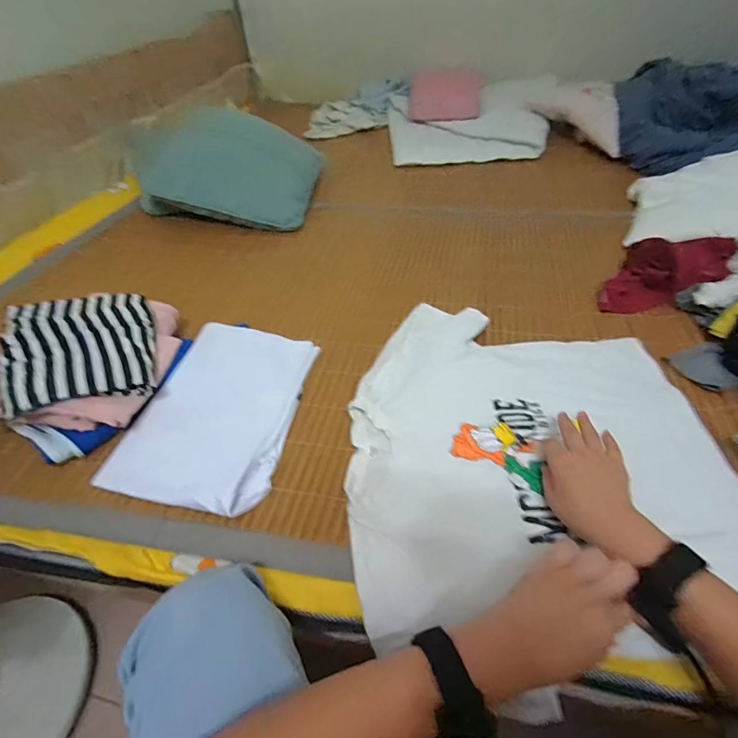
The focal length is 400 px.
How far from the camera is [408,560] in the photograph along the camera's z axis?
42.9 cm

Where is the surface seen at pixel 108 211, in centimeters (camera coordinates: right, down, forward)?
(-64.6, -38.9, 100.2)

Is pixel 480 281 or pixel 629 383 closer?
pixel 629 383

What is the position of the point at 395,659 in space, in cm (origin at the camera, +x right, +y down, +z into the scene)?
(2.0, 21.9, 30.5)

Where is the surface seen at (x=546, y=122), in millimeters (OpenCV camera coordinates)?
(567, -787, 1295)

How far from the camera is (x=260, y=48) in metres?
1.58

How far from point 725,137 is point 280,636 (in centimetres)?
139.5

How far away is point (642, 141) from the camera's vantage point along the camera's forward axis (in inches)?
42.85

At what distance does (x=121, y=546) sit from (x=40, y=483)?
0.16m

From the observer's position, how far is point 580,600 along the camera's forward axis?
12.54 inches

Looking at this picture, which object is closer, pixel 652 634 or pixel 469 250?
pixel 652 634

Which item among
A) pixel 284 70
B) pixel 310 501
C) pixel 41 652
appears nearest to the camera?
pixel 310 501

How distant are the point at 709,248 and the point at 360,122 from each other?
1167mm

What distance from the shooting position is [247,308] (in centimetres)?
79.3

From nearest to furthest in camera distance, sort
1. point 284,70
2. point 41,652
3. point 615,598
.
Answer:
point 615,598
point 41,652
point 284,70

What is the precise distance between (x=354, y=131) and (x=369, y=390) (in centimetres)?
121.2

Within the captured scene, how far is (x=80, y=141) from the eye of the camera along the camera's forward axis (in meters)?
1.03

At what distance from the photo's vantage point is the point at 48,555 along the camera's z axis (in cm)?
47.6

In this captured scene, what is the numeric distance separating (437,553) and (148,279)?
80.4 centimetres

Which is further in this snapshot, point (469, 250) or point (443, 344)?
point (469, 250)

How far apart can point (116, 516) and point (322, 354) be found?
0.35 metres

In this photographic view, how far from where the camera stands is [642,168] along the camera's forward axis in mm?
1091

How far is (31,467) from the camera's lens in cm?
52.6
